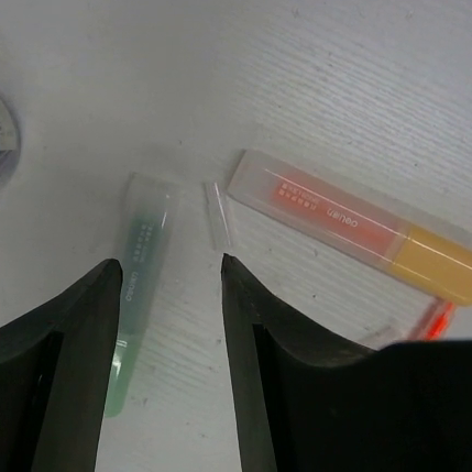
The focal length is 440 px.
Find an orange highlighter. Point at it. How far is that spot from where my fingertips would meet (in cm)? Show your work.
Where the fingertips would meet: at (170, 267), depth ≈ 14.9 cm
Orange highlighter: at (355, 227), depth ≈ 18.4 cm
Ahead = object depth − fingertip depth = 18.4 − 14.9 = 3.5 cm
Right of the fingertips ≈ 7.7 cm
Down from the fingertips ≈ -1.2 cm
Straight-line distance = √(ahead² + right² + down²) = √(3.5² + 7.7² + (-1.2)²) = 8.5 cm
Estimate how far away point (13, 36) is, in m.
0.196
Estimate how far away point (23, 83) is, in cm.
19.9
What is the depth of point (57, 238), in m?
0.211
